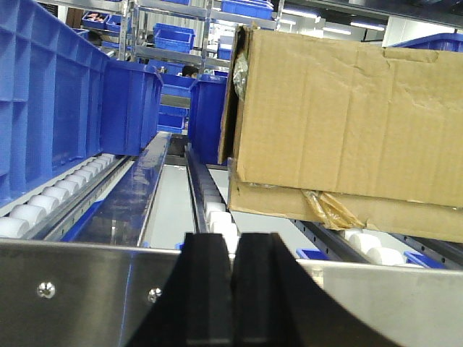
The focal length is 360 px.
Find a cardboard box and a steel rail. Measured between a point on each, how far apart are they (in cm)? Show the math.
Cardboard box: at (340, 123), depth ≈ 36.9 cm
Steel rail: at (87, 296), depth ≈ 19.1 cm
Difference in the image plane ≈ 21.8 cm
Depth difference = 36.9 − 19.1 = 17.8 cm
Distance = √(difference in the image plane² + depth difference²) = √(21.8² + 17.8²) = 28.1 cm
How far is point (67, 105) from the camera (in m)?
0.441
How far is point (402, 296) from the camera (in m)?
0.229
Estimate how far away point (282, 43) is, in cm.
36.1
